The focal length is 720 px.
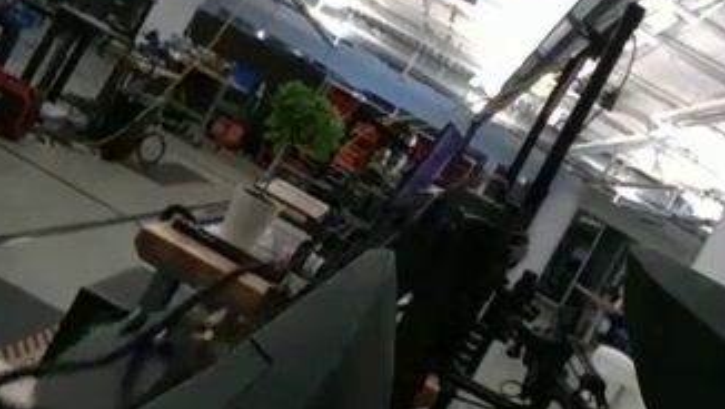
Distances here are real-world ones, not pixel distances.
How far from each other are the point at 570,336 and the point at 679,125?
3.897 m

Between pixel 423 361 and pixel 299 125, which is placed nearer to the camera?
pixel 423 361

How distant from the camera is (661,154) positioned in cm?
535.0

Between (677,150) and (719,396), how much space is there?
18.906ft

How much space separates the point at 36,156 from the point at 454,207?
5.138 m

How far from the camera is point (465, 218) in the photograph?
1.869 ft

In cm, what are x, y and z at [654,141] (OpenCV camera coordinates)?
(225.5, -48.5, 529.7)

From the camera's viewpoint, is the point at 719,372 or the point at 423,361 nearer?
the point at 719,372

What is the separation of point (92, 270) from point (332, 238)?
246.6cm

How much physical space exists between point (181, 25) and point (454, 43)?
2.250 meters

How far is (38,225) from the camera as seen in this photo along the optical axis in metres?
4.000

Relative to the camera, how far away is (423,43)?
570.8cm

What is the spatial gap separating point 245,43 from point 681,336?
6.175 meters

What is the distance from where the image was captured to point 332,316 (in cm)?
8.1

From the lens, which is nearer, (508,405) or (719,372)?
(719,372)

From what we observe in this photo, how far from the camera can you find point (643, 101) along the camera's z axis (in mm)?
5342

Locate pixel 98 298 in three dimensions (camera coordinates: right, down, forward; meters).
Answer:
(-0.763, 0.273, 2.244)

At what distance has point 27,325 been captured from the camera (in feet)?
9.711

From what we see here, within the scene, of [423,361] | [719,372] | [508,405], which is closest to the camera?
[719,372]

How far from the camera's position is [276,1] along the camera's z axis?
593.6cm

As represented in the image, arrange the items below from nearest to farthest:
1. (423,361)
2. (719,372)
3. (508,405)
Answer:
1. (719,372)
2. (423,361)
3. (508,405)

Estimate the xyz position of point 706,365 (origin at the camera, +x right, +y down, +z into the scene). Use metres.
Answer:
(0.038, 0.018, 0.077)

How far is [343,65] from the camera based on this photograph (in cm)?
595.2
